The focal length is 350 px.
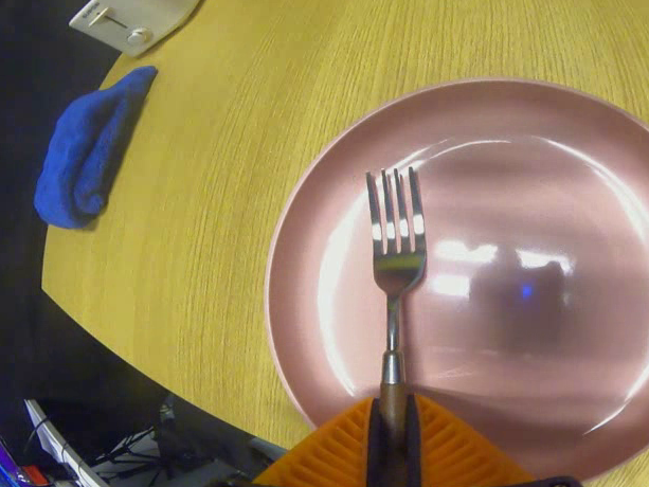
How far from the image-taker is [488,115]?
13.1cm

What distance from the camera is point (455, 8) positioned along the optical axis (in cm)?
16.9

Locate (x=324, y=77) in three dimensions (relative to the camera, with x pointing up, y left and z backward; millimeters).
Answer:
(121, 5, -198)

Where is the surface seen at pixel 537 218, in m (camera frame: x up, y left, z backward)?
(0.013, -0.087, -0.124)

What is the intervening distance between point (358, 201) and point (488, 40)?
0.139m

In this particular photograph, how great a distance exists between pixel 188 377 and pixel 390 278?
0.528 ft

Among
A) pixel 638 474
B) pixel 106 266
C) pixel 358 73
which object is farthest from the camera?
pixel 106 266

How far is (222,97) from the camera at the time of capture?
0.791ft

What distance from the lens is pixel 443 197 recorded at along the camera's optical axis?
0.143 m

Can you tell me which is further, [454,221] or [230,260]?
[230,260]

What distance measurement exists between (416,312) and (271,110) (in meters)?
0.169

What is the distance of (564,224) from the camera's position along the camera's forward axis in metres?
0.117

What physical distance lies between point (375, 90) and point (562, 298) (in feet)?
0.516

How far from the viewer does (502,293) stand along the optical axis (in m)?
0.126

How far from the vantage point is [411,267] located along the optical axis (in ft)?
0.462

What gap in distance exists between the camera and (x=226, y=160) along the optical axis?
0.723 feet

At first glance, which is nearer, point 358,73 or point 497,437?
point 497,437

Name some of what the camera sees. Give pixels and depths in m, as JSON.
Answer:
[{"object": "fork", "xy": [396, 264], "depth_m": 0.144}, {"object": "round yellow wood-grain table", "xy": [239, 105], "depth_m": 0.228}, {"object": "glossy pink plate", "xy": [610, 190], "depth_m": 0.107}]
